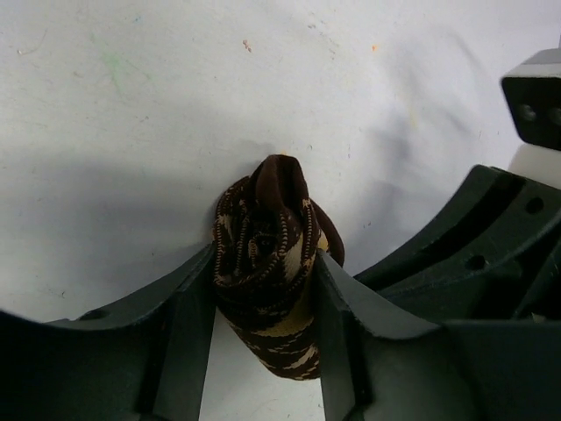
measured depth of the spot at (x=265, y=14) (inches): 7
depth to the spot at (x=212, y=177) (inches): 6
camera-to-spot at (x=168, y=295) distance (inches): 4
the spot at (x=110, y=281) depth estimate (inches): 5
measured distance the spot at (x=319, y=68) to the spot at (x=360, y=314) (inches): 6
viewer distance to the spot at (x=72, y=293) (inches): 5
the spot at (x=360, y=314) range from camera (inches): 3
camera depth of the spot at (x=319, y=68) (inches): 8
